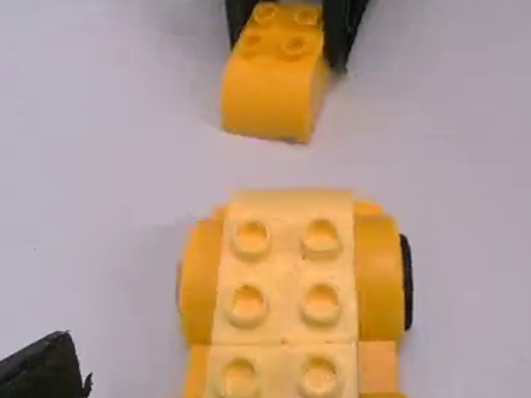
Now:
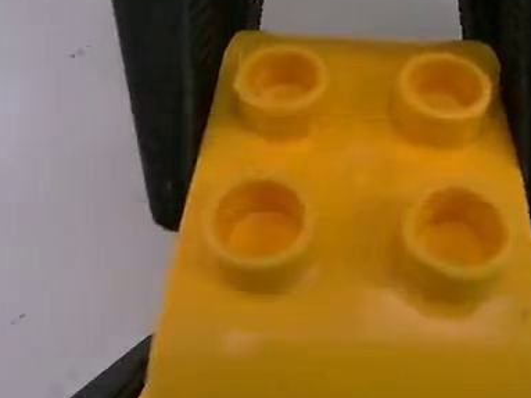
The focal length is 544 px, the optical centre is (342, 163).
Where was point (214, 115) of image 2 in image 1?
moved
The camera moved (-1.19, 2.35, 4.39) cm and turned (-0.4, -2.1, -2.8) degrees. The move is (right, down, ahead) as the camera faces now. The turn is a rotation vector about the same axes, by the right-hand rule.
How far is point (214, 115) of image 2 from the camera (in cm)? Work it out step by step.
In image 1: it moved, so can't triangulate
Estimated depth ≈ 6.3 cm
